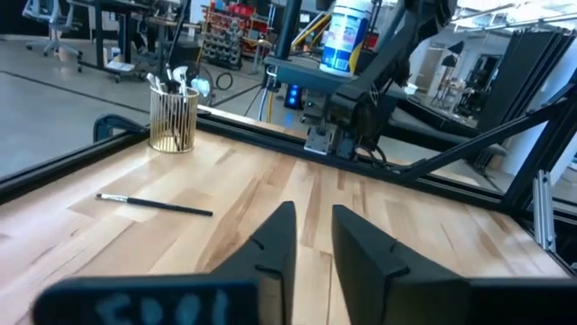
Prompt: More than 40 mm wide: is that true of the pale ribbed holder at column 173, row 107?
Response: yes

